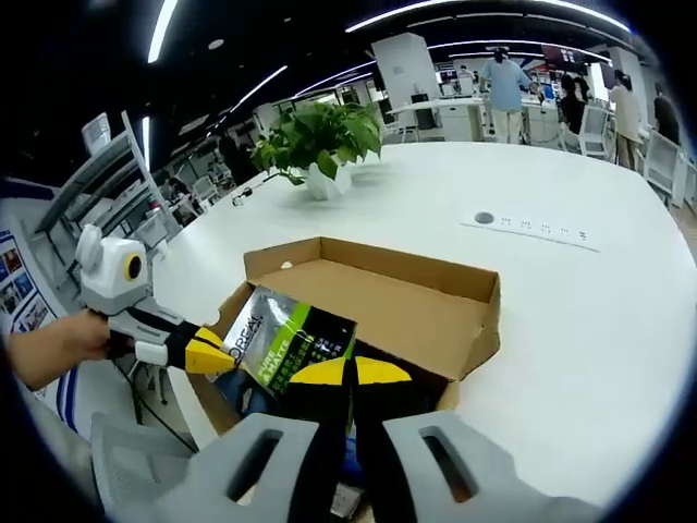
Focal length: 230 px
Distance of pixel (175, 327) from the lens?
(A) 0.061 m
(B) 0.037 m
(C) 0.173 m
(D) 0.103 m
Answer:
(C)
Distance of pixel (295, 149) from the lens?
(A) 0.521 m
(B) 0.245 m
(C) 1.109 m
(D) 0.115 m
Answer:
(A)
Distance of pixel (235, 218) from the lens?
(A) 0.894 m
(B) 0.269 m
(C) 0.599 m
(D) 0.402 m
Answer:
(A)
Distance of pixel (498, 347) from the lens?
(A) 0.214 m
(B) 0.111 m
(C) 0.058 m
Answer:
(B)
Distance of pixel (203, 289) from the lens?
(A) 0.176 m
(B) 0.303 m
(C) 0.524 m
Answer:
(C)
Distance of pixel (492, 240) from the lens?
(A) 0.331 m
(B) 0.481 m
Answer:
(A)
